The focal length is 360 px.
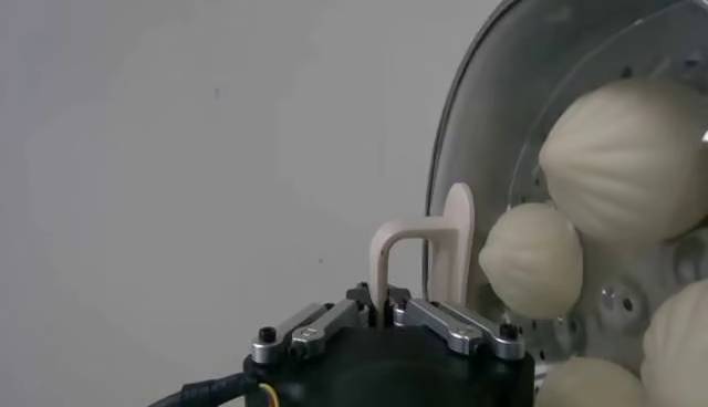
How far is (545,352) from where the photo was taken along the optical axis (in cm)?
26.2

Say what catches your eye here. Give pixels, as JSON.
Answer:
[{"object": "thin cream loop handle", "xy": [426, 235]}]

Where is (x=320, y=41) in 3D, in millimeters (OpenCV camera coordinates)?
(-46, -206, 452)

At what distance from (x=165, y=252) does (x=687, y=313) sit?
1.760ft

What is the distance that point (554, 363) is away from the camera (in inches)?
9.93

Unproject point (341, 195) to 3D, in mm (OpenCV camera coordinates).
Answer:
(-22, -16, 490)

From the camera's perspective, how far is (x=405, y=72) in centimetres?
46.5

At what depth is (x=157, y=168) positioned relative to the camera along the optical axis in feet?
1.587

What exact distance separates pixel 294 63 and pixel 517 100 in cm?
29.9

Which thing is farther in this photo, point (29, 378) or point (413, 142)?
point (29, 378)

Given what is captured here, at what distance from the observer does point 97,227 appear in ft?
1.629

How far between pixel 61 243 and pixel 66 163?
11.4 cm

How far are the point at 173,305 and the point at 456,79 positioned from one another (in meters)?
0.483

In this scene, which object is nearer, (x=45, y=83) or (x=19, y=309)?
(x=45, y=83)

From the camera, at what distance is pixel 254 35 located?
0.447 metres

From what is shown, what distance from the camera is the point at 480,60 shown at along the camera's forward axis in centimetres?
21.6

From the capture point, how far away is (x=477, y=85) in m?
0.233

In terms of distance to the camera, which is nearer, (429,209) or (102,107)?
(429,209)
